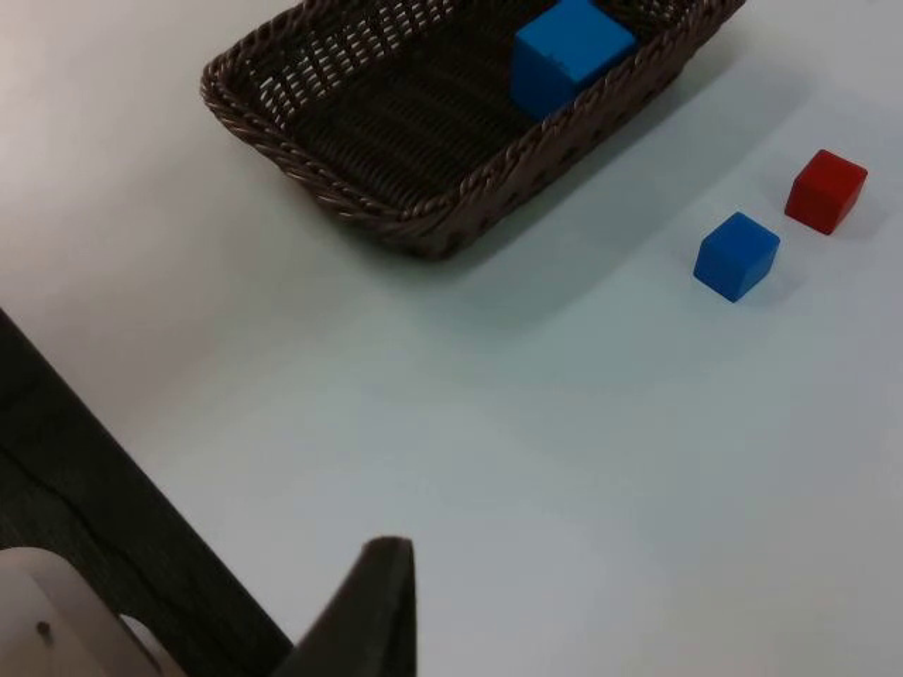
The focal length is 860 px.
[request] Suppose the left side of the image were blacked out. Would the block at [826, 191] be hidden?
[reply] no
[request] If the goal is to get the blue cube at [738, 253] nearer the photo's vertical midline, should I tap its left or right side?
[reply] right
